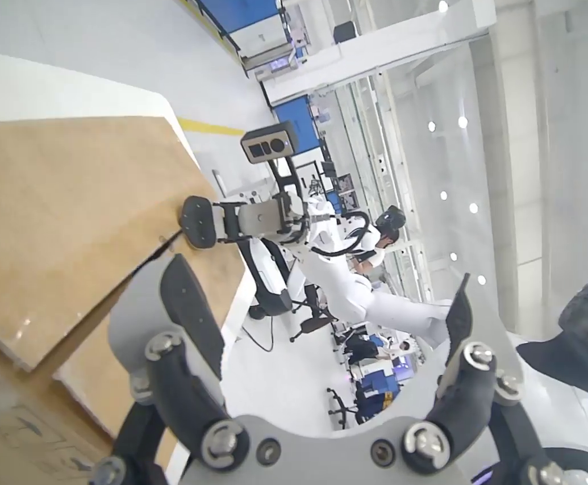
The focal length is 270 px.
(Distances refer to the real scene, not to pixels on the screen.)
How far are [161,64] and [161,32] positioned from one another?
0.403 meters

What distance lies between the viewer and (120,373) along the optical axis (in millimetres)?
190

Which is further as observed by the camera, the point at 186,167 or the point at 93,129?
the point at 186,167

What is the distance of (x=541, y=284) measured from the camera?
15.074 ft

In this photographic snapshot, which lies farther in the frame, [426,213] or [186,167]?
[426,213]

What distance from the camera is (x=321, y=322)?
3.185m

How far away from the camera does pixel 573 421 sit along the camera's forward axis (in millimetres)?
311

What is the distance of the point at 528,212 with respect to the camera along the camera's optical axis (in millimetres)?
4195

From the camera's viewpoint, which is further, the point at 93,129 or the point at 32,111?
the point at 32,111

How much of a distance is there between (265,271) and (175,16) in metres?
2.769

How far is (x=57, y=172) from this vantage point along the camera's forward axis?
7.64 inches

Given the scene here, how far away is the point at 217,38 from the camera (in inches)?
155.93

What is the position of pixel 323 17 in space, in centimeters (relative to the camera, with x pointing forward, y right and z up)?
(513.2, 53.1, 419.3)

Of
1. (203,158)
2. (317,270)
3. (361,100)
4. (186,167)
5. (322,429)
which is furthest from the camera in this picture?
(361,100)

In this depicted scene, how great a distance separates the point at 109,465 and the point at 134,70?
2419 mm

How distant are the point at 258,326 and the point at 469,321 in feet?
8.629

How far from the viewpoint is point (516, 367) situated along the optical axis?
72 mm

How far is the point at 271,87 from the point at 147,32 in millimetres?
3549

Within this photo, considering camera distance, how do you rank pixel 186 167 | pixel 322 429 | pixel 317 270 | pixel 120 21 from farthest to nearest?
pixel 322 429 > pixel 120 21 > pixel 317 270 > pixel 186 167

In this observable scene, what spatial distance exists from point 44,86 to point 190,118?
2.361 meters

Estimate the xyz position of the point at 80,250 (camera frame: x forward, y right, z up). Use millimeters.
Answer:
(192, -142, -6)

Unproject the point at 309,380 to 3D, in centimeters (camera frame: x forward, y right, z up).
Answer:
(330.3, 18.8, -174.8)

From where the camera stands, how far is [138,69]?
197.1 cm
